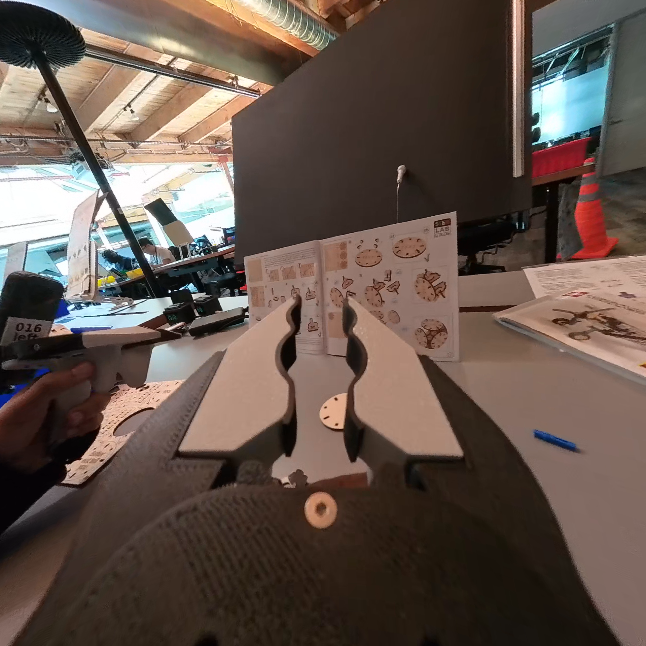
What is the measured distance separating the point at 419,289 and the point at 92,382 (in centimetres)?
35.8

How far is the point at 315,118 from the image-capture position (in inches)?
16.15

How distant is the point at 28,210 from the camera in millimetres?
4763

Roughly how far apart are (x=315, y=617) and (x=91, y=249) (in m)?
1.421

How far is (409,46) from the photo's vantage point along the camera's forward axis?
0.327 m

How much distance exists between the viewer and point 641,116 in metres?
4.129

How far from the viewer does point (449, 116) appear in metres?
0.309

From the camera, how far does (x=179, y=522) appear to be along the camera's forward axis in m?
0.048

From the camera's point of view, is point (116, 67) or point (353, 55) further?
point (116, 67)

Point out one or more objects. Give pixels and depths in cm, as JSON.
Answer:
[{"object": "instruction booklet", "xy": [384, 279], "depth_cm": 34.8}, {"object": "wooden parts sheet", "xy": [122, 412], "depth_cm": 40.5}, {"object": "small blue peg", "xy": [554, 439], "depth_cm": 19.8}]

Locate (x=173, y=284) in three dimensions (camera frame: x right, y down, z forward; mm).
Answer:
(-2024, -518, 3676)

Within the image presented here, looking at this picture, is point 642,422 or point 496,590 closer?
point 496,590

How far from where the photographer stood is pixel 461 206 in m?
0.308

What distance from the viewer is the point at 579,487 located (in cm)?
17.1

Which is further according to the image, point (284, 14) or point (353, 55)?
point (284, 14)

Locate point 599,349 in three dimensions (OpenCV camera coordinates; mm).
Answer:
(267, 26, 262)

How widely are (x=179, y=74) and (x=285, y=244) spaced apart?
489.4 centimetres

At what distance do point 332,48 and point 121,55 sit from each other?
4569 mm
